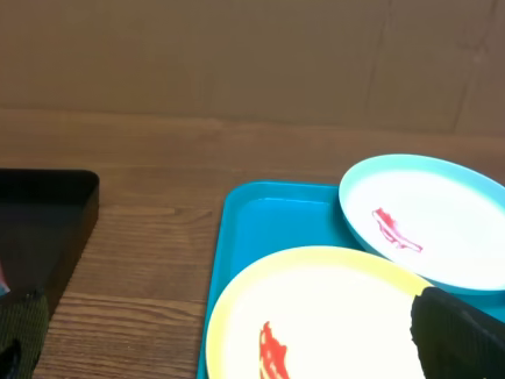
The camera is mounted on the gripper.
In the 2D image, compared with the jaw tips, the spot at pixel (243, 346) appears lower.
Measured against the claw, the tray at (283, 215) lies right.
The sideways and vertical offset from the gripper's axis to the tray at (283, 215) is 0.055 m to the right and 0.145 m down.
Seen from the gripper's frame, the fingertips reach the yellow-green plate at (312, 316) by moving 0.062 m to the right, 0.152 m down and 0.136 m forward.
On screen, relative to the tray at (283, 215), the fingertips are lower.
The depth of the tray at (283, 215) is 0.397 m.
